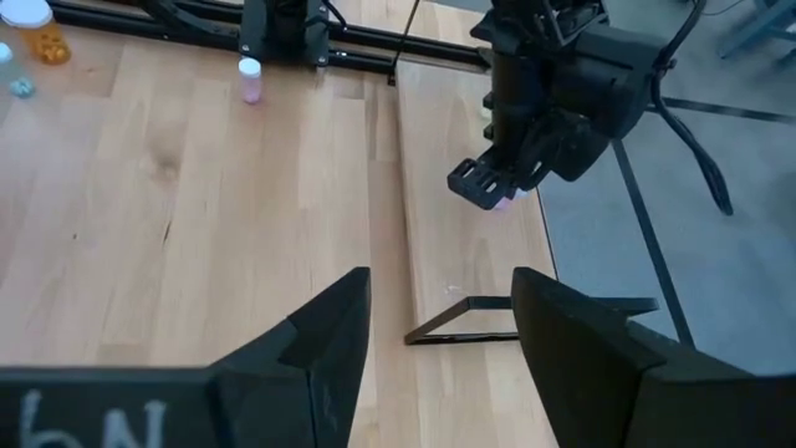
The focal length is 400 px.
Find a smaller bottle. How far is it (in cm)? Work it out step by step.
Position in the image: (250, 69)
Endpoints: (249, 57), (249, 102)
Size in pixels = 102 - 57 = 45 px
Physical size ≈ 6.2 cm
Depth = focal length × physical size / size in pixels = 400 × 6.2 / 45 = 55.1 cm
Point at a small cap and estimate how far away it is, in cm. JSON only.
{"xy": [6, 54], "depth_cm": 43.3}
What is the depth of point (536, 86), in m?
0.349
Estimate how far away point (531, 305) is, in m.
0.090
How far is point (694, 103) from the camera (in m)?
2.360
